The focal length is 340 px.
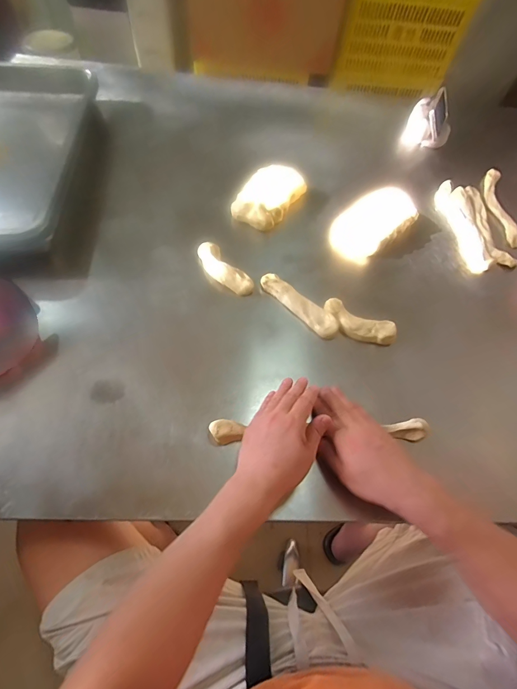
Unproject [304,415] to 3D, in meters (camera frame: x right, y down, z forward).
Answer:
(0.060, 0.093, 0.447)

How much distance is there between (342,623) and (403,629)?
8.2cm

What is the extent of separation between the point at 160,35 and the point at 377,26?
102.3 centimetres

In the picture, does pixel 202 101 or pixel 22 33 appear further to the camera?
pixel 22 33

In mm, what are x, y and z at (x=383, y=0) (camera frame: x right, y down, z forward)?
(533, -1464, 1441)

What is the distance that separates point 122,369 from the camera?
53.7cm

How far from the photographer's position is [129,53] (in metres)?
1.76

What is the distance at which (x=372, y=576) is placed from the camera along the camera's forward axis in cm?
56.4

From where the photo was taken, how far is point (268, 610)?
1.655ft

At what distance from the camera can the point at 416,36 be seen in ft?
4.92

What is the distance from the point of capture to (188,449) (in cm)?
48.7

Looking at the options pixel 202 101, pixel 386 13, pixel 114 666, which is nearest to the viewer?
pixel 114 666

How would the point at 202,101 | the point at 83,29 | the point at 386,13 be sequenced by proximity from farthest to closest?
1. the point at 83,29
2. the point at 386,13
3. the point at 202,101

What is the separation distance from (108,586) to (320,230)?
28.46 inches

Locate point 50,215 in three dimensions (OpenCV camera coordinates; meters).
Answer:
(-0.372, -0.230, 0.604)

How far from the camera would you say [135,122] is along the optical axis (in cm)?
85.7

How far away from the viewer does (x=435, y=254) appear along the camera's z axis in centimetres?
73.4

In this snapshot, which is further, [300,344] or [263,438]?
[300,344]

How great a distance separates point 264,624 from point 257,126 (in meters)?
1.04

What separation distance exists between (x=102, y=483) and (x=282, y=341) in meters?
0.35

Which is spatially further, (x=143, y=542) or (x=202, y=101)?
(x=202, y=101)

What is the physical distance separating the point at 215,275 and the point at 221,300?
49 millimetres

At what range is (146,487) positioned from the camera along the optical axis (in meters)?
0.46
